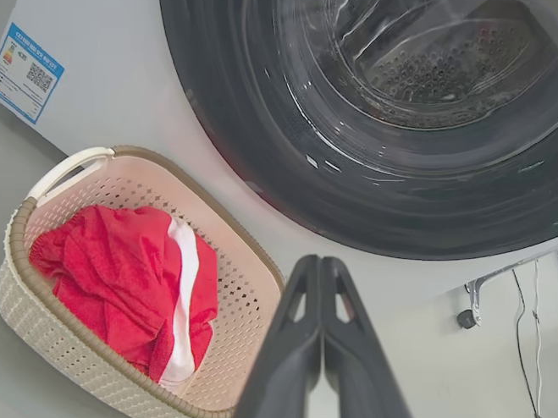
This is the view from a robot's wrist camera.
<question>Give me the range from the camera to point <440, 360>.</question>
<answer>About 1036 millimetres.</answer>
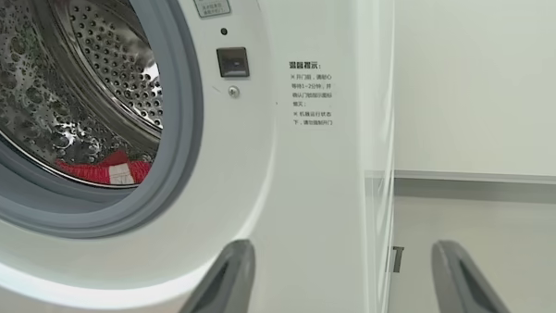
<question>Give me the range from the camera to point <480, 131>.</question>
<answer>About 914 millimetres.</answer>
